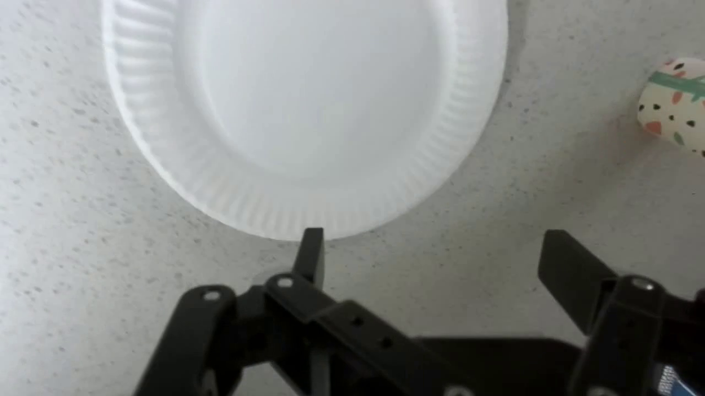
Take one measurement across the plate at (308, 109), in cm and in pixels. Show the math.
Physical span ≈ 22.2 cm
Edge pixels: (123, 120), (487, 120)
Span in the image = 487 − 123 = 364 px
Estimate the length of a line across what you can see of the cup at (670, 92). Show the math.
Physical span ≈ 6.2 cm
Edge pixels: (670, 60), (670, 141)
Span in the image = 141 − 60 = 81 px
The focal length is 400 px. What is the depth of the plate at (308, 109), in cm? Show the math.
Distance = focal length × physical span / span in the image = 400 × 22.2 / 364 = 24.4 cm
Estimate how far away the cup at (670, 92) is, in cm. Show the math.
Distance = focal length × physical span / span in the image = 400 × 6.2 / 81 = 30.6 cm
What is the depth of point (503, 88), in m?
0.284
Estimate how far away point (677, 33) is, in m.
0.301
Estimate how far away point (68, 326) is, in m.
0.281
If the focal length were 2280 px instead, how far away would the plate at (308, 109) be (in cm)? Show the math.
Distance = focal length × physical span / span in the image = 2280 × 22.2 / 364 = 139.1 cm
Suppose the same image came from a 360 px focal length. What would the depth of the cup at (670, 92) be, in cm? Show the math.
Distance = focal length × physical span / span in the image = 360 × 6.2 / 81 = 27.6 cm
